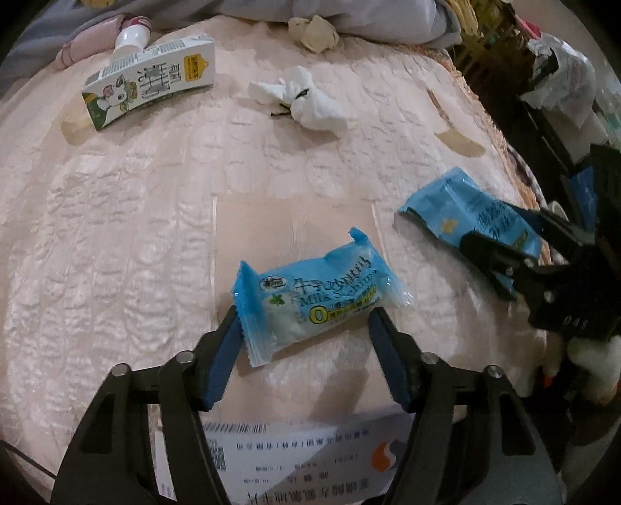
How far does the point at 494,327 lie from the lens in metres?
0.128

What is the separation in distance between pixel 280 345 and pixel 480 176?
239 millimetres

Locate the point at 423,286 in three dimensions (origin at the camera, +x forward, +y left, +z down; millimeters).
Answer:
(133, -71, 20)

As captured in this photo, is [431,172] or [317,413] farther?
[431,172]

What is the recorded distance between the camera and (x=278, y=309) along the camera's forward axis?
0.099 metres

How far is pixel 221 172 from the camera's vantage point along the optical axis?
14.2cm

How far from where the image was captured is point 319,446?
75 mm

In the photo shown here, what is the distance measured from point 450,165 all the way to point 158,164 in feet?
0.808

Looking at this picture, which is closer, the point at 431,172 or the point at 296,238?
the point at 296,238

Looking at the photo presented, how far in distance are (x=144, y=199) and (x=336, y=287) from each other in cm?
12.9

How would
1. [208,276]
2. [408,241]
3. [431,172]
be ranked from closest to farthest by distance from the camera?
[208,276] < [408,241] < [431,172]

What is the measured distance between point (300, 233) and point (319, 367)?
0.074 m

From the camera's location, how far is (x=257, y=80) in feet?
0.598

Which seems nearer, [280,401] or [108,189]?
[280,401]

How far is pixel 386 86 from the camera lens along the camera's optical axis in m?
0.207

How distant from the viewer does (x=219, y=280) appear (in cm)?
11.9

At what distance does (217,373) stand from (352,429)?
0.062 m

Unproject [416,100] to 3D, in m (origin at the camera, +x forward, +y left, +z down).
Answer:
(0.208, -0.122, -0.172)

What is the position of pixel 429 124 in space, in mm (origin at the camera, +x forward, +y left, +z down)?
(201, -129, -136)

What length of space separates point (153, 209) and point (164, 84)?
0.117 metres

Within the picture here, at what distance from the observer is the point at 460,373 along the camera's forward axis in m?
0.067

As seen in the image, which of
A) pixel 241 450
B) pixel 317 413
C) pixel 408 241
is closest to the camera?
pixel 241 450

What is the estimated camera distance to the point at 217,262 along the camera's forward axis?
4.80 inches
